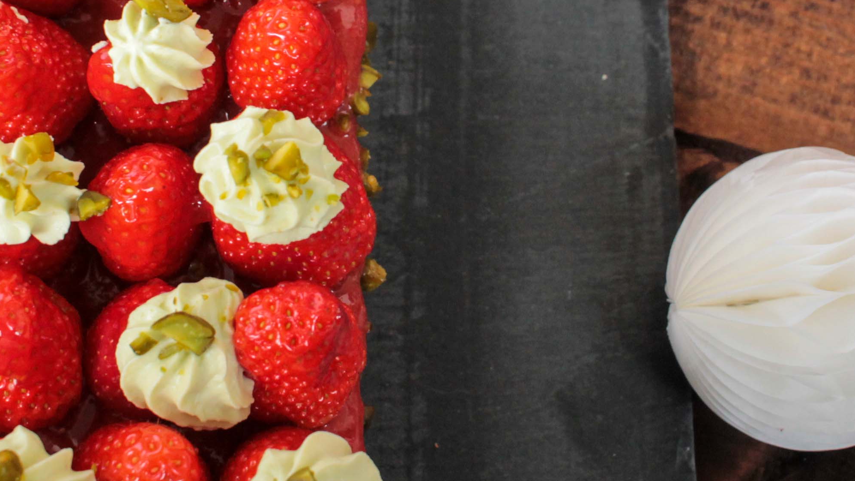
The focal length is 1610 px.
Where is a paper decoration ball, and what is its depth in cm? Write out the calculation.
Location: (810, 298)
Edge pixels: (781, 152), (839, 445)
Apparent span = √((839 - 781)² + (445 - 152)²) = 299 px
True span ≈ 8.1 cm
Distance = focal length · true span / apparent span = 1610 · 8.1 / 299 = 43.6 cm
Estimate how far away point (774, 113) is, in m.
0.517
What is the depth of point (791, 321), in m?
0.422
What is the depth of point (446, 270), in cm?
47.8
